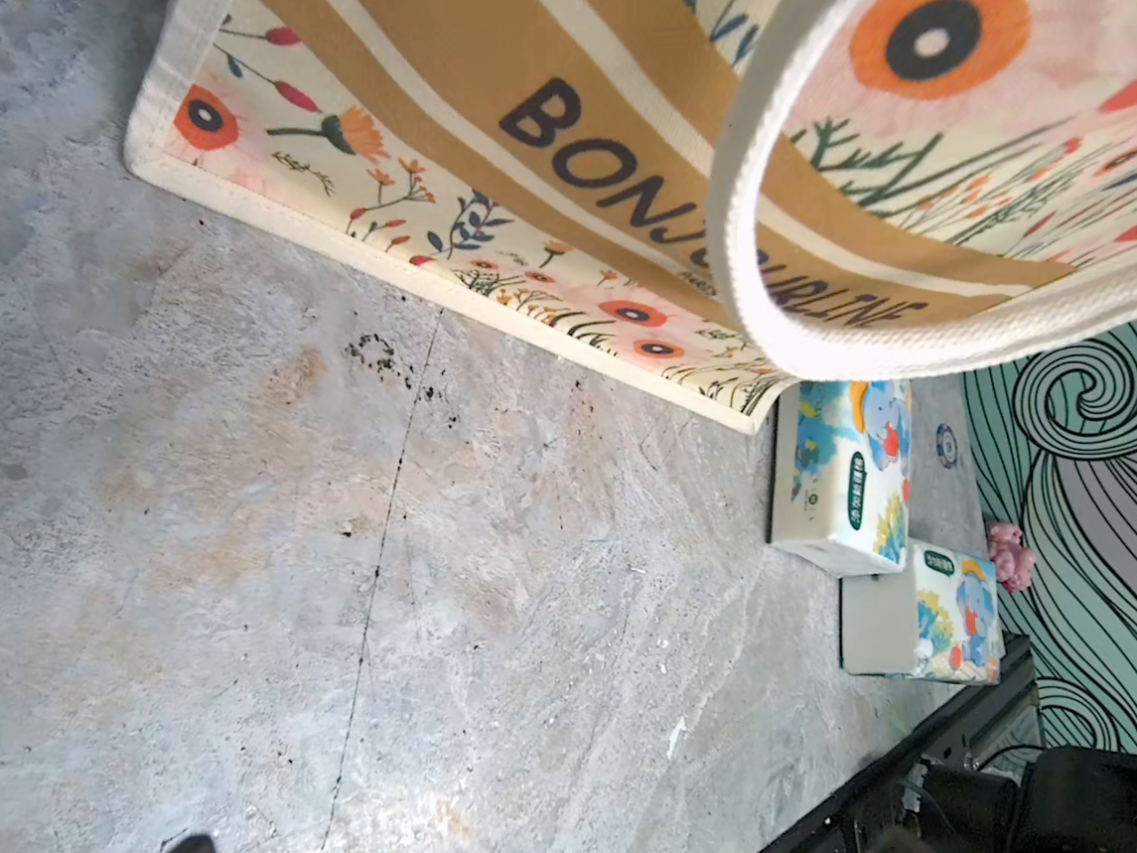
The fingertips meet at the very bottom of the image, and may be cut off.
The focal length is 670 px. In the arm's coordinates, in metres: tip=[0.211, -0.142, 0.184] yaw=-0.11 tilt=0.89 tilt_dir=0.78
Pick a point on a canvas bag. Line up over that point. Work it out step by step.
Canvas bag: pixel (959, 103)
Going straight down, the gripper lands at: (235, 707)
Error right in the image ≈ 0.102 m
Error up in the image ≈ 0.142 m
Image right, in the arm's axes = (cos(yaw), sin(yaw)) = (cos(-0.11), sin(-0.11)) = (0.994, -0.110)
Image up, in the arm's axes = (-sin(yaw), cos(yaw)) = (0.110, 0.994)
Move = error right × image right + error up × image up = 0.102 × (0.994, -0.110) + 0.142 × (0.110, 0.994) = (0.117, 0.130) m
Goal = tip + move = (0.211, -0.142) + (0.117, 0.130) = (0.328, -0.012) m
Distance to move = √(0.117² + 0.130²) = 0.175 m
Lined up to begin with (within 0.02 m)? 0.175 ≥ 0.02, so no
